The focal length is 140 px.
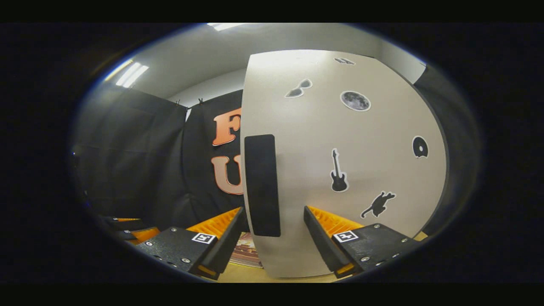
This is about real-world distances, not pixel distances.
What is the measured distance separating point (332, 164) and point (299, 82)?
14.0 cm

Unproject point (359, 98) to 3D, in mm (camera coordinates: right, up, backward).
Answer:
(128, 97, -151)

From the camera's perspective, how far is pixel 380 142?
0.143 m

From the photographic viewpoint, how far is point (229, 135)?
946 mm

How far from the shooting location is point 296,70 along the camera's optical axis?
0.174 metres

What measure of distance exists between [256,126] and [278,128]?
2.8cm

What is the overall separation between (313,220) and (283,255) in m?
0.103

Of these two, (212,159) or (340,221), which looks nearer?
(340,221)

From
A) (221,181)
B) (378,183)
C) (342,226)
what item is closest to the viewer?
(342,226)

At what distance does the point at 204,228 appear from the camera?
0.259ft

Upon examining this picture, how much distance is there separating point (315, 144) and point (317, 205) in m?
0.084

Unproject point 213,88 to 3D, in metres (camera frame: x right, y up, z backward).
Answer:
(-0.809, 1.049, -1.501)

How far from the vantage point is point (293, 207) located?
0.150m

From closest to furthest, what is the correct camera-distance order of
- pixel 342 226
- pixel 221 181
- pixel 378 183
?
pixel 342 226, pixel 378 183, pixel 221 181

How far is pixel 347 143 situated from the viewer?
15.2cm

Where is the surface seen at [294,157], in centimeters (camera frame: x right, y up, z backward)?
(2.6, -0.2, -15.8)

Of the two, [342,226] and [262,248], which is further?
[262,248]

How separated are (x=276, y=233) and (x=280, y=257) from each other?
0.190 ft

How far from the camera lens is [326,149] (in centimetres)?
15.5

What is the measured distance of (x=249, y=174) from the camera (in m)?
0.154

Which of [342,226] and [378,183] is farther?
[378,183]

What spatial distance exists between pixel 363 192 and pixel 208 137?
3.510ft

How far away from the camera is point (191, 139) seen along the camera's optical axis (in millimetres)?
959
